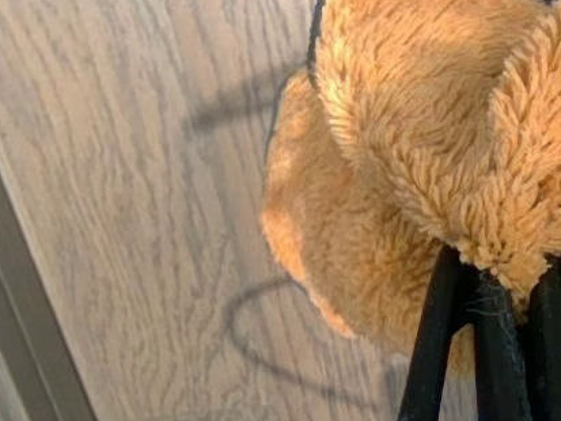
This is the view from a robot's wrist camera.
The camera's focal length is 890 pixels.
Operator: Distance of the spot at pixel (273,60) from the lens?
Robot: Roughly 473mm
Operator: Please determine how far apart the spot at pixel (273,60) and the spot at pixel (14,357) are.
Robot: Roughly 216mm
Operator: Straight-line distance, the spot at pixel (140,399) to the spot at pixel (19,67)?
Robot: Roughly 212mm
